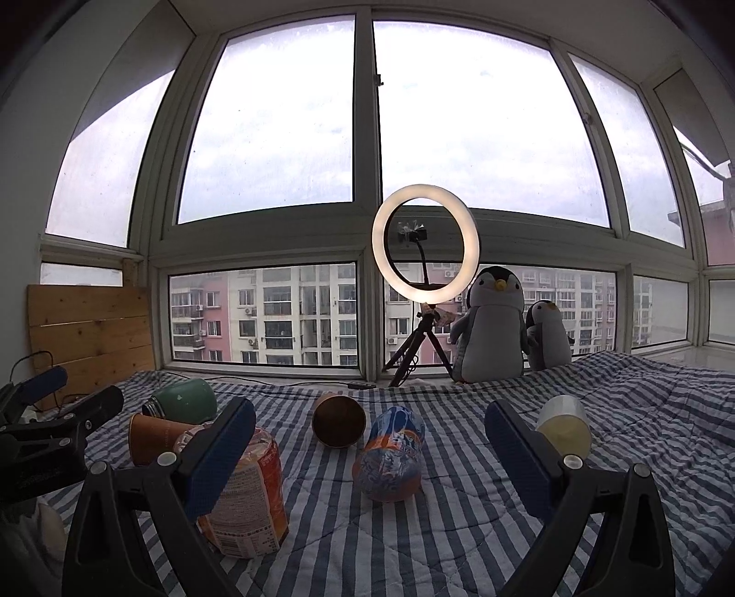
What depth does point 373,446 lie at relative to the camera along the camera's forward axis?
0.246 meters

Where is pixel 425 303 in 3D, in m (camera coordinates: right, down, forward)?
(0.122, -0.033, 0.605)

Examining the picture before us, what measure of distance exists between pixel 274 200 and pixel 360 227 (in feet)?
0.856

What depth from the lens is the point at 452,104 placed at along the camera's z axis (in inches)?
27.23

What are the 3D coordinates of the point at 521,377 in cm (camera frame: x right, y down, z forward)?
(34.7, 13.3, 57.0)

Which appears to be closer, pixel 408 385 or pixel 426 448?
pixel 426 448

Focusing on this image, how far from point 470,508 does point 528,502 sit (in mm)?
201

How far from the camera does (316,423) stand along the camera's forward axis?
35.5 cm

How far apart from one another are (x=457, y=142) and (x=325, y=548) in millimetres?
943

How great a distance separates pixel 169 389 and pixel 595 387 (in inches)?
30.82

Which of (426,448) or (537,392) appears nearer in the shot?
(426,448)

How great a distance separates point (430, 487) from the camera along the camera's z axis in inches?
9.96

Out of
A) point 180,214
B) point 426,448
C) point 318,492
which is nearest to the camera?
point 318,492

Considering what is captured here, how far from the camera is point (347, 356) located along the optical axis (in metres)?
0.770

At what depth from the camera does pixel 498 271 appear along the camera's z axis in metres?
0.637

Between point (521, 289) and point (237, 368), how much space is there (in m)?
0.797

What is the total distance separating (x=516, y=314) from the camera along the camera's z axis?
24.12 inches

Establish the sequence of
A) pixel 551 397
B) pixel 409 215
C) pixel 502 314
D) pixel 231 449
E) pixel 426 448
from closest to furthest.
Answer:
pixel 231 449
pixel 426 448
pixel 551 397
pixel 502 314
pixel 409 215

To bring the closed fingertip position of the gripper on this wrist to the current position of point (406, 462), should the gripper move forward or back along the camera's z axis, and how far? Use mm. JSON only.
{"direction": "forward", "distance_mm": 101}

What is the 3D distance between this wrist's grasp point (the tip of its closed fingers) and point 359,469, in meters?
0.154

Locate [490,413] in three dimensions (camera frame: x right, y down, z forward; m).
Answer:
(0.047, 0.036, 0.097)

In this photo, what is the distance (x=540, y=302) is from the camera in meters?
0.655

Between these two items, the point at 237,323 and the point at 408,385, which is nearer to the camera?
the point at 408,385

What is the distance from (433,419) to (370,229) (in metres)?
0.470

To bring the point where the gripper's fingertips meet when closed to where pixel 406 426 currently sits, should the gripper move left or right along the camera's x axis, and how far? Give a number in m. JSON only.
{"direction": "right", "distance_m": 0.040}

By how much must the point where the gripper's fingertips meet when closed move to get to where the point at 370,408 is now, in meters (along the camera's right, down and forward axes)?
(0.002, 0.125, 0.368)

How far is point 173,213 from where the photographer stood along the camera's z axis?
700mm
